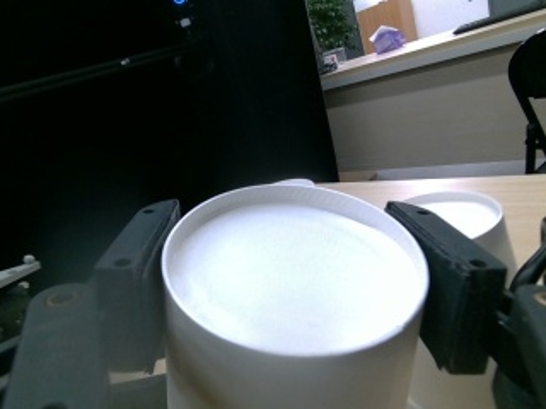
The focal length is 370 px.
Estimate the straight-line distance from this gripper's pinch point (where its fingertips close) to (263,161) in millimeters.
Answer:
1563

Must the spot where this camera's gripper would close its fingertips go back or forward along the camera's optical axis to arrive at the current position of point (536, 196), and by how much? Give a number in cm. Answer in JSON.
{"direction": "forward", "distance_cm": 31.8}

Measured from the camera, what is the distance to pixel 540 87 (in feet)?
2.952

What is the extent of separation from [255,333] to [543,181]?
1.656 feet

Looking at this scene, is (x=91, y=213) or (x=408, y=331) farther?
(x=91, y=213)

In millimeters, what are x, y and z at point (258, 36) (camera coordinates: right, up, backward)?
(-59, 657, -1446)

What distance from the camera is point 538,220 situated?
0.391 metres

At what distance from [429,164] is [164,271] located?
168.9 centimetres

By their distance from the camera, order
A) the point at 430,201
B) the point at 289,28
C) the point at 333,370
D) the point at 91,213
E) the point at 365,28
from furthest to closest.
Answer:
the point at 365,28, the point at 289,28, the point at 91,213, the point at 430,201, the point at 333,370

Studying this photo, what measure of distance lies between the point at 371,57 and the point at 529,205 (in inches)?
63.27

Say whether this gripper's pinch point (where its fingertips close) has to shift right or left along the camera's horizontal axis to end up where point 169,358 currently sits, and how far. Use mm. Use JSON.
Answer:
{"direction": "left", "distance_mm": 23}

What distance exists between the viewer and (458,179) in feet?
1.734

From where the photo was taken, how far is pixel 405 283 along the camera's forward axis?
80mm

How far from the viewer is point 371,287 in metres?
0.080

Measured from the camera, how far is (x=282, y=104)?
152.4 centimetres

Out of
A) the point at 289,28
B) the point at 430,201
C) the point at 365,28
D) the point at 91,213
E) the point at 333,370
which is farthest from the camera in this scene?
the point at 365,28

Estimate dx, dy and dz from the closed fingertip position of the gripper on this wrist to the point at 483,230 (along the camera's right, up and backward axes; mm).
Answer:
(83, -2, -40)

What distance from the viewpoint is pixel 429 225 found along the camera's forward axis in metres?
0.092

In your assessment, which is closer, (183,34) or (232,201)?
(232,201)

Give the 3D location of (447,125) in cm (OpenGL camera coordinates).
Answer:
(68.4, 31.2, -150.2)

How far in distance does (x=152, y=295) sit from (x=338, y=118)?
1.774 m

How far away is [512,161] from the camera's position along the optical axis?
4.669 ft

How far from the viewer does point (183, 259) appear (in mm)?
84

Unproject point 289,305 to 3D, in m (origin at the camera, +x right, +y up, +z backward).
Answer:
(0.003, -0.021, -0.076)

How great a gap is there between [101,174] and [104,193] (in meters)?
0.064

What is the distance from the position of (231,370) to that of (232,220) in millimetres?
43

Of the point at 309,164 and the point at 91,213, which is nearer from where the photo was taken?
the point at 91,213
